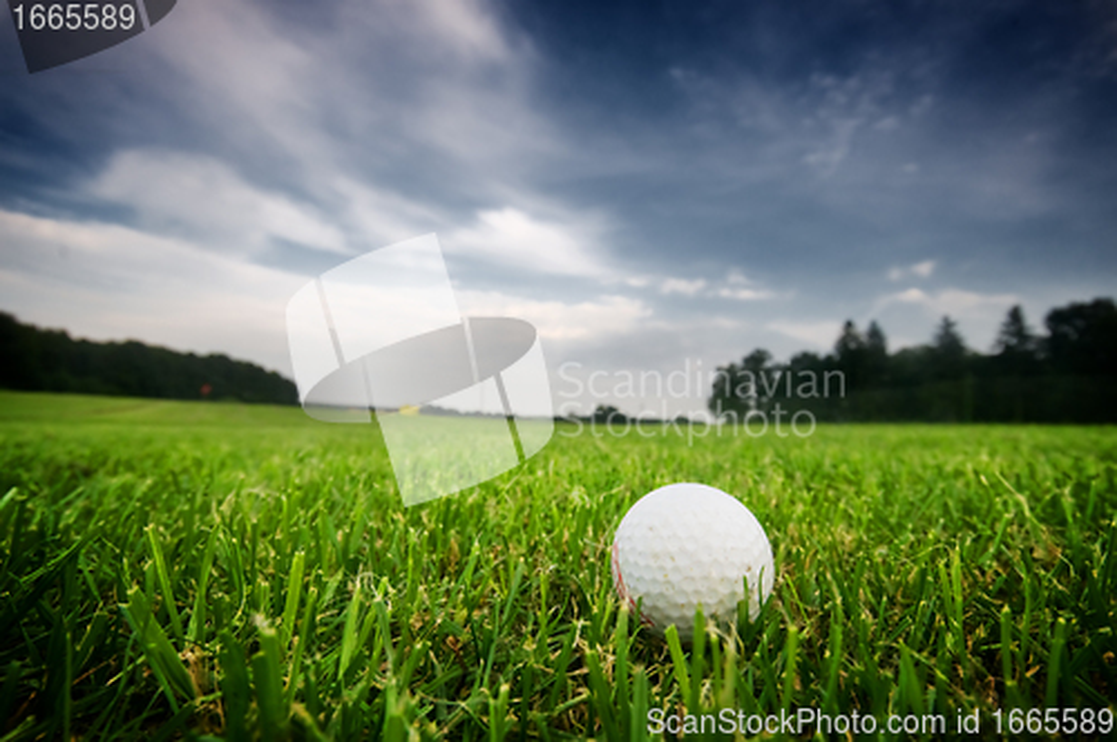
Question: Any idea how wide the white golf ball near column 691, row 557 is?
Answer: 4.3 cm

